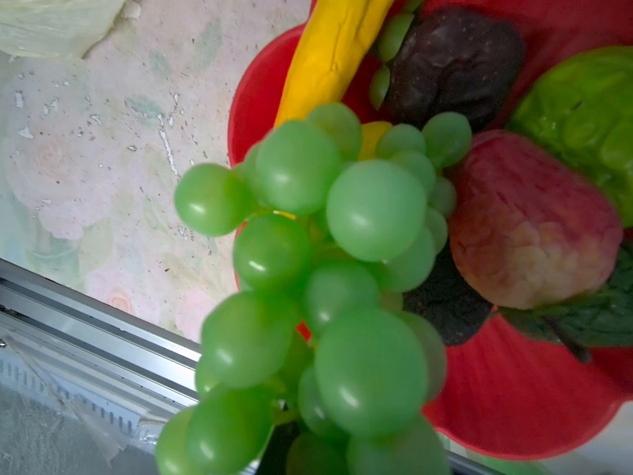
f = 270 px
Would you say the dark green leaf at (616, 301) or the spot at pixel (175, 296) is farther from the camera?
the spot at pixel (175, 296)

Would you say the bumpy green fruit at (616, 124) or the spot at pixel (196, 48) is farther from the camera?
the spot at pixel (196, 48)

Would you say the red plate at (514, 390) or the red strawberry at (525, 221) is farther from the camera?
the red plate

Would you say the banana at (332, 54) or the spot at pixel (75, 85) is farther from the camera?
the spot at pixel (75, 85)

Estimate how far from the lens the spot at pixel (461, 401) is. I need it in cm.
16.2 centimetres

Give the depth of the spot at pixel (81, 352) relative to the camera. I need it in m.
0.270 metres

